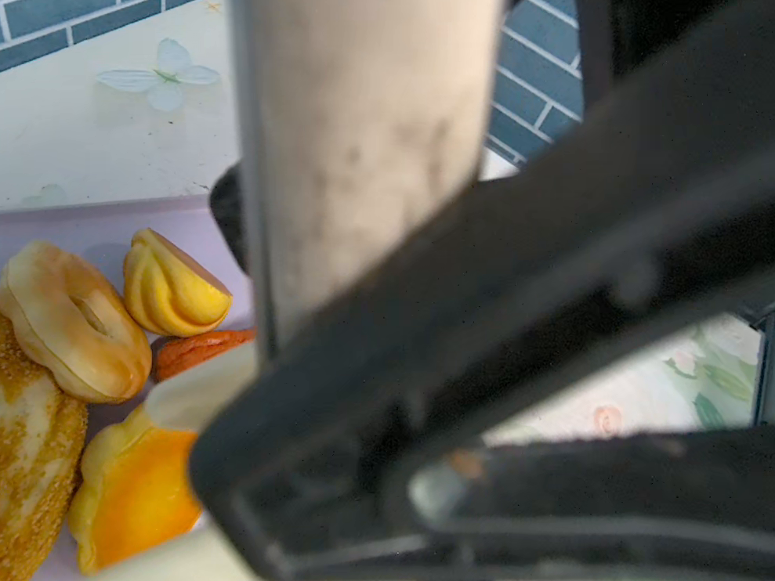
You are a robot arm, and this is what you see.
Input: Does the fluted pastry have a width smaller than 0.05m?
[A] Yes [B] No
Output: [B]
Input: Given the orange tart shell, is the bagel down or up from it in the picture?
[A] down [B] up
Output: [B]
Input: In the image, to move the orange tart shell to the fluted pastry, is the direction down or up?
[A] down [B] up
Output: [B]
